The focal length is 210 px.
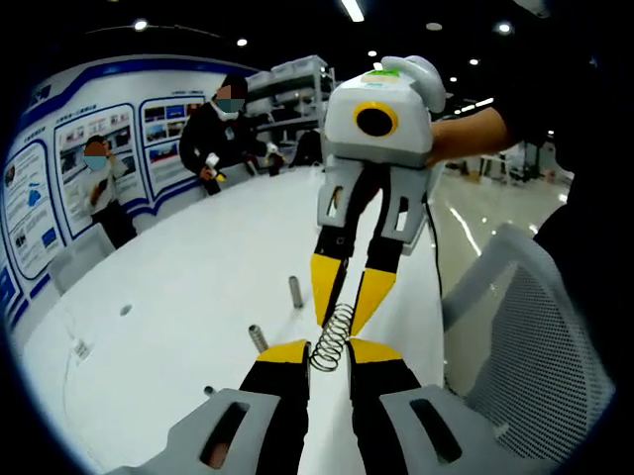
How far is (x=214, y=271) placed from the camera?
42.6cm

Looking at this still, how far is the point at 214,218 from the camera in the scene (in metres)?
0.762

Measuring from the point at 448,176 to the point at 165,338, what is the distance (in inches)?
206.64

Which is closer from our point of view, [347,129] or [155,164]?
[347,129]

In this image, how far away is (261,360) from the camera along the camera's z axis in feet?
0.264

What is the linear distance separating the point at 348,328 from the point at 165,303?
40.4cm

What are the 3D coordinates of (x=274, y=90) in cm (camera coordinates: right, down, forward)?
(-61.7, -195.3, 213.3)

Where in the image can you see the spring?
(332, 337)

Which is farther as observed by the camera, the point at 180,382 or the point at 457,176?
the point at 457,176

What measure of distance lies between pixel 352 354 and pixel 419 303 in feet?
0.847

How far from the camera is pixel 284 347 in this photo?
93 millimetres

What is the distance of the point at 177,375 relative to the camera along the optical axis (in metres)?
0.199

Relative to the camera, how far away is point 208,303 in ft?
1.104

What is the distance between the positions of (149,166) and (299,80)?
1886 mm

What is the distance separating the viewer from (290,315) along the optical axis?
12.15 inches

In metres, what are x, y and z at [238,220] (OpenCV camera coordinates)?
(-0.301, -0.079, 0.702)

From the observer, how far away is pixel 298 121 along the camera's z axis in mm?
1892

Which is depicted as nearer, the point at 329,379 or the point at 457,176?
the point at 329,379
